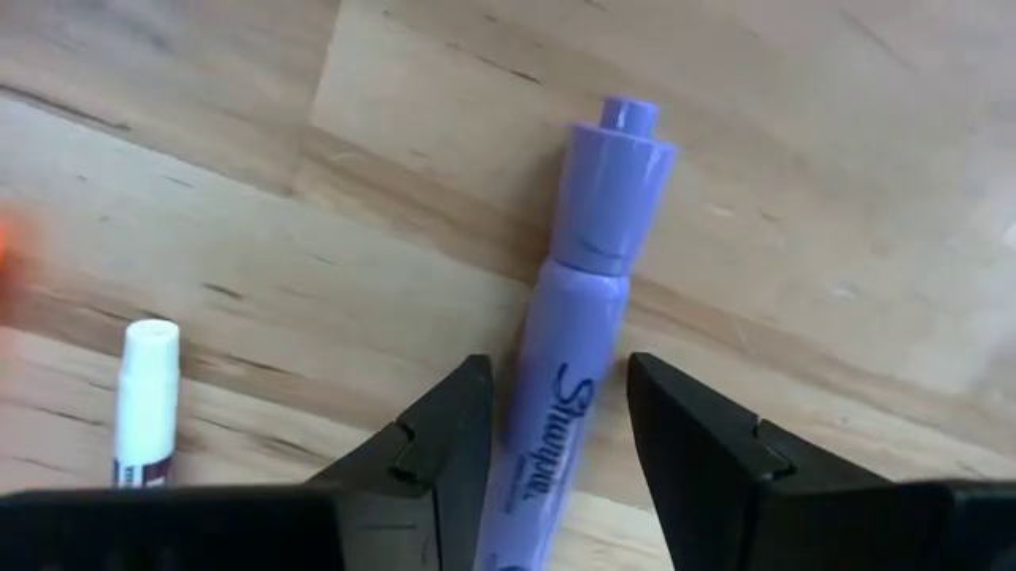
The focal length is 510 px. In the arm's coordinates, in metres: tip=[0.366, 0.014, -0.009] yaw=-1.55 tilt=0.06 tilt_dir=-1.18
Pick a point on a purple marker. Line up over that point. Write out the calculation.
Purple marker: pixel (572, 349)
Spot straight below the gripper: (565, 373)
Offset right in the picture ≈ 0.000 m
Offset up in the picture ≈ 0.010 m
Picture right, in the arm's axes = (cos(yaw), sin(yaw)) = (cos(-1.55), sin(-1.55)) = (0.021, -1.000)
Picture up, in the arm's axes = (-sin(yaw), cos(yaw)) = (1.000, 0.021)
Move = offset right · picture right + offset up · picture up = 0.000 · (0.021, -1.000) + 0.010 · (1.000, 0.021) = (0.010, 0.000) m
New position = tip + move = (0.366, 0.014) + (0.010, 0.000) = (0.376, 0.014) m
Length of the move = √(0.010² + 0.000²) = 0.010 m
Lined up to begin with (within 0.02 m)? 0.010 < 0.02, so yes
